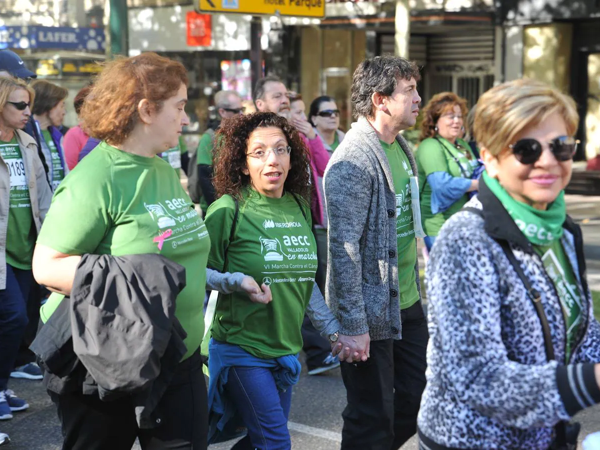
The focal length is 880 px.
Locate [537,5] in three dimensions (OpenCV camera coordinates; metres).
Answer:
(5.06, -4.68, 18.89)

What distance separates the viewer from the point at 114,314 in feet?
8.83

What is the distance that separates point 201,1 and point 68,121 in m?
16.9

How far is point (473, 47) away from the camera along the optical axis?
21.8 m

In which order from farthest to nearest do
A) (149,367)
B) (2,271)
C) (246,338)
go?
(2,271) > (246,338) > (149,367)

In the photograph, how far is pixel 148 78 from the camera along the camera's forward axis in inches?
118

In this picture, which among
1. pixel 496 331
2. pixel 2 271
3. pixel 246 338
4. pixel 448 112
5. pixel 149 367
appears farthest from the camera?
pixel 448 112

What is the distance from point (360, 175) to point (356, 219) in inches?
7.5

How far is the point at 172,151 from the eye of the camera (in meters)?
7.72

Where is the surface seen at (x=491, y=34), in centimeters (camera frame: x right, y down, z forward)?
(460, -459, 2131)

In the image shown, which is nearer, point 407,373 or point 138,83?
point 138,83

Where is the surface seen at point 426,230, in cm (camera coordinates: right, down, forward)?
(100, 4, 697)

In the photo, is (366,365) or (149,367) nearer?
(149,367)

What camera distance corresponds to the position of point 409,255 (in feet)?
13.1

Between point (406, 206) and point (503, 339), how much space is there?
186 centimetres

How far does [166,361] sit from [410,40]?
66.6ft

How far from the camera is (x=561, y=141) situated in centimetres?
220

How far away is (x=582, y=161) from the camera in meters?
20.4

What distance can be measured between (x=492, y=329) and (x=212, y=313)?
1.83m

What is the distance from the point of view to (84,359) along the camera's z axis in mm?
2717

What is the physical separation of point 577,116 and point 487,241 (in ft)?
1.64

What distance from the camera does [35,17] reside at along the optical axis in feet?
84.5

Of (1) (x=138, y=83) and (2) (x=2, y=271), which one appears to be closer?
(1) (x=138, y=83)
